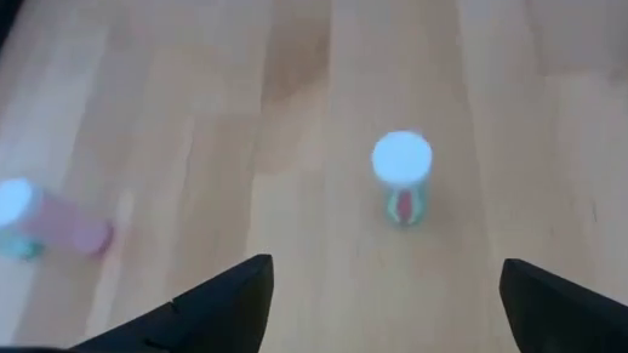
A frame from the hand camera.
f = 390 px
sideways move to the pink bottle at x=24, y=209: 17.4 centimetres left
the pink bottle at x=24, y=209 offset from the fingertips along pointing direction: 8.5 centimetres
